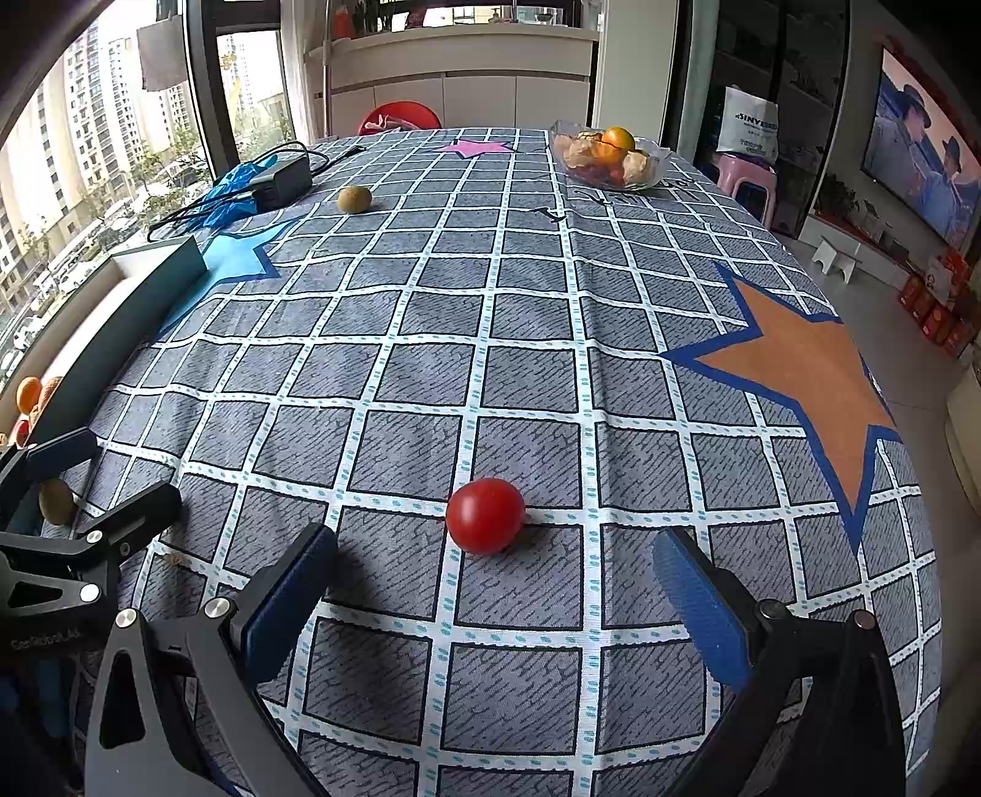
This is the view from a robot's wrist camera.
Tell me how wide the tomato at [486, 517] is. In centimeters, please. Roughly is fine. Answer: 2 centimeters
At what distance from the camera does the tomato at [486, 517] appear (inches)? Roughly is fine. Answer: 4 inches
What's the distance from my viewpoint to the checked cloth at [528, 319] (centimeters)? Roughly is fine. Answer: 17 centimeters
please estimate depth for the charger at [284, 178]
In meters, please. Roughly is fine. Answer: 0.28 meters
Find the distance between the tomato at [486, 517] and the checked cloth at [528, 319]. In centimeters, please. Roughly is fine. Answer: 11 centimeters
